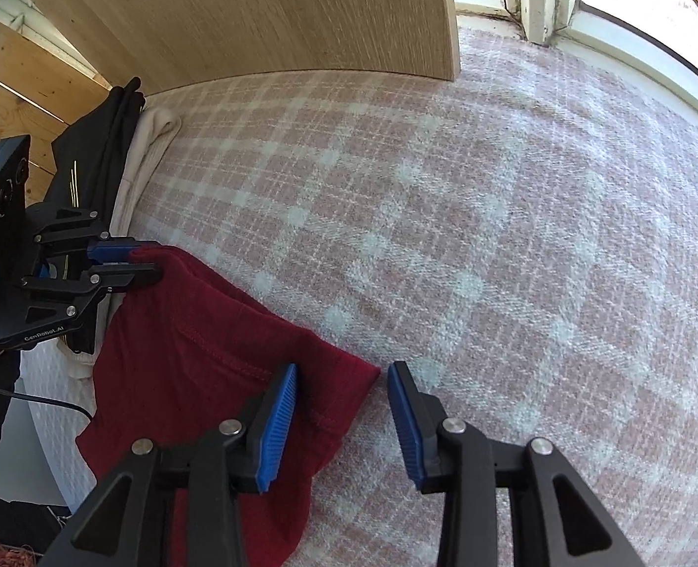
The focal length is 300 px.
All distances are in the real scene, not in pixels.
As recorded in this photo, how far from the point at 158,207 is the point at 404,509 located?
0.911 feet

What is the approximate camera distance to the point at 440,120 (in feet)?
0.49

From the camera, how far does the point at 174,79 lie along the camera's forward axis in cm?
26.3

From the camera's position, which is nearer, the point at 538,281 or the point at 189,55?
the point at 538,281

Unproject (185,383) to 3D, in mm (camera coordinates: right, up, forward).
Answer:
(-91, -56, 145)

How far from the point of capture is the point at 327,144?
0.555 ft

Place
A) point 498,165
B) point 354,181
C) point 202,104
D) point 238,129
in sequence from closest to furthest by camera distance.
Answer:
point 498,165
point 354,181
point 238,129
point 202,104

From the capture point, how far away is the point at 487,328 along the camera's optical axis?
0.12 m

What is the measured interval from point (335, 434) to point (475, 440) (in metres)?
0.07

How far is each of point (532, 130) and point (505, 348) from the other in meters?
0.12

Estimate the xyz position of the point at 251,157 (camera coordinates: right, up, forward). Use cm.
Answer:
(-6.7, 8.7, 18.9)

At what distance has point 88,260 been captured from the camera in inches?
6.37

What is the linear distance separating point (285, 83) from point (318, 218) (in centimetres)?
13.6

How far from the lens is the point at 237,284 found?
0.17 m

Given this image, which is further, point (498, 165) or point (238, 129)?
point (238, 129)

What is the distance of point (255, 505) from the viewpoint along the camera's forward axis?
0.375 ft

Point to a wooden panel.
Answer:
(240, 20)

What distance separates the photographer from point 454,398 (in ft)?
0.38
